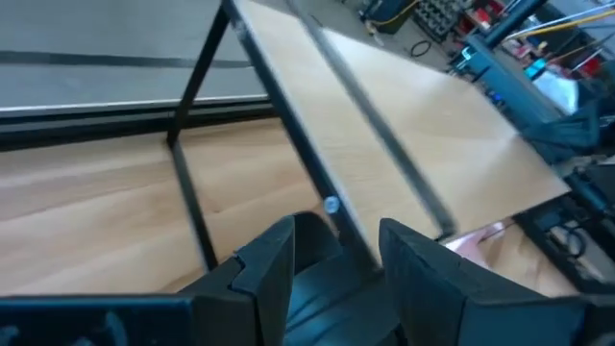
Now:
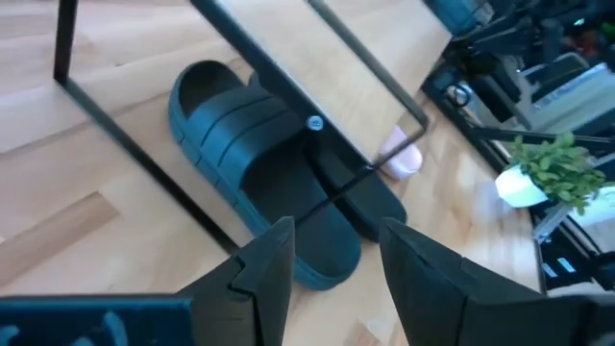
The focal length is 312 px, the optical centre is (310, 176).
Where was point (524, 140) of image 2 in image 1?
out of view
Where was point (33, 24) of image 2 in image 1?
[135, 200]
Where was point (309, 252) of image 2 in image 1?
out of view
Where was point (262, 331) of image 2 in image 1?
on the gripper
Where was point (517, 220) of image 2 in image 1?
out of view
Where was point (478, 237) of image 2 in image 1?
out of view
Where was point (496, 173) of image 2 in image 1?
out of view
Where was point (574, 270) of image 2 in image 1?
out of view
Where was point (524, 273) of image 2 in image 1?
out of view
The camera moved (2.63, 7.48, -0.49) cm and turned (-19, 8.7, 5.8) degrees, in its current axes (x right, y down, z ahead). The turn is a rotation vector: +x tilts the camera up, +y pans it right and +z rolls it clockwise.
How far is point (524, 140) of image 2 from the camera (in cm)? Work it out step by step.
In image 1: out of view, so can't triangulate
Estimated depth ≈ 68.9 cm
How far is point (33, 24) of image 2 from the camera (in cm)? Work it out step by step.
In image 1: (135, 200)
Lens distortion: small
Without the rotation = (135, 200) rotated by (19, -8.7, -5.8) degrees = (60, 115)
Disparity in y = 115 − 24 = 91 px
Pixels from centre = 115 − 176 = -61 px
Depth = (focal length × move down − pixels from centre × move ahead) / disparity = (312 × 7.48 − (-61) × (-0.49)) / 91 = (2333.76 − 29.89) / 91 = 2303.87 / 91 = 25.3 cm
